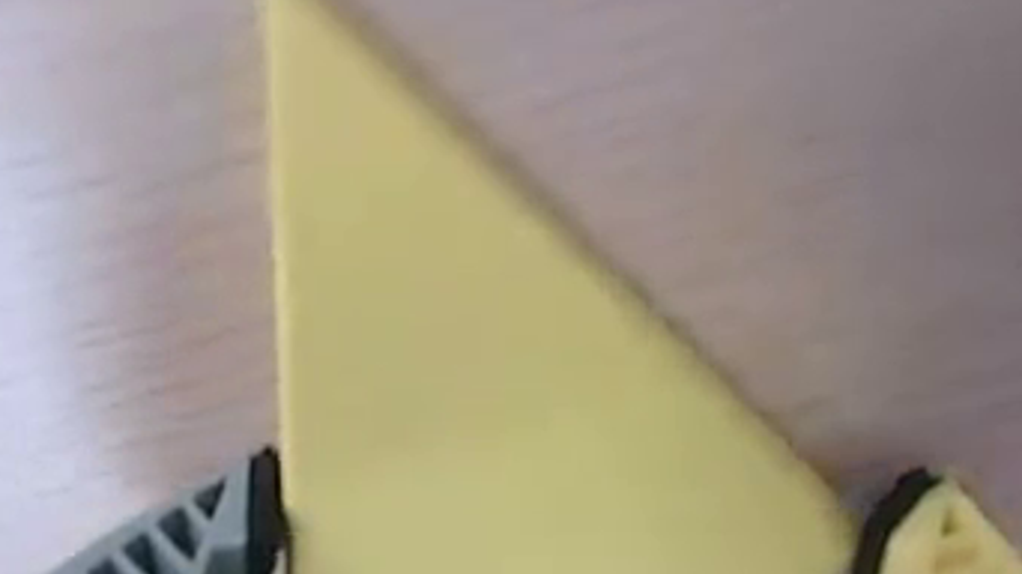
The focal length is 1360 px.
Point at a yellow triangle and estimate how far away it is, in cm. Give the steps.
Location: (545, 512)
Edges: (284, 457), (783, 444)
Size in pixels = √((783 − 284)² + (457 − 444)²) = 499 px
True size ≈ 4.3 cm
Depth = focal length × true size / size in pixels = 1360 × 4.3 / 499 = 11.7 cm
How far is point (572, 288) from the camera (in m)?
0.112
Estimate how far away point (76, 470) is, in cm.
12.1
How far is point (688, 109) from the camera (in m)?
0.105
